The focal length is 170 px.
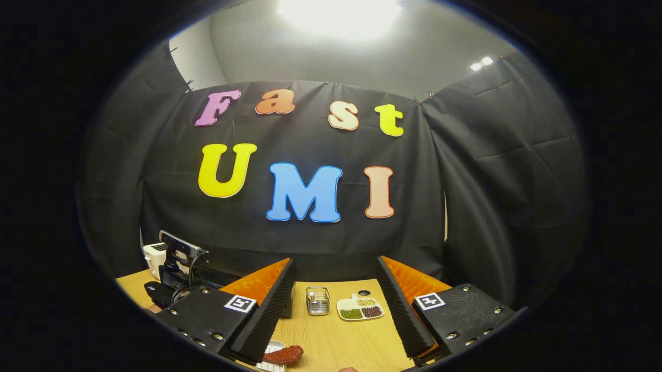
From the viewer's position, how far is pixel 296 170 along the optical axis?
0.77 meters

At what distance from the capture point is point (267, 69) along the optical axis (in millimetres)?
1613

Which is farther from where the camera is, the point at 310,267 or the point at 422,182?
the point at 422,182

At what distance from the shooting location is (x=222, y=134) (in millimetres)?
727

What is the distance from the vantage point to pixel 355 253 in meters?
0.72

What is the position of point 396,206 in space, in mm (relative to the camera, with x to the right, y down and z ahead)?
(342, 119, 829)

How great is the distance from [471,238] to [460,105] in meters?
0.98

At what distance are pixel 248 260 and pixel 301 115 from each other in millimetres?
874

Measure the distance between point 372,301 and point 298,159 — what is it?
76.1 centimetres

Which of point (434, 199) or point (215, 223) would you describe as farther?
point (434, 199)

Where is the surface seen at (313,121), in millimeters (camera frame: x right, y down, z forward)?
(-96, -401, 855)

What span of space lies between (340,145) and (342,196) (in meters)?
0.30

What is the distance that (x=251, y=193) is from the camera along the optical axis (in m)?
0.70

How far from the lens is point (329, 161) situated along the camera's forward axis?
0.81 meters

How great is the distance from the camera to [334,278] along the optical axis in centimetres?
67.4

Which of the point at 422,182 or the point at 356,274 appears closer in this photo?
the point at 356,274

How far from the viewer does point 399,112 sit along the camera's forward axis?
1.03m

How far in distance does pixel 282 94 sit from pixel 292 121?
0.27 meters

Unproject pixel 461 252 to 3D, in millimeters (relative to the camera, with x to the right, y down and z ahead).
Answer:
(683, 390, 614)

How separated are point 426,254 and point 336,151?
807 millimetres

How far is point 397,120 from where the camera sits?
100.0 centimetres
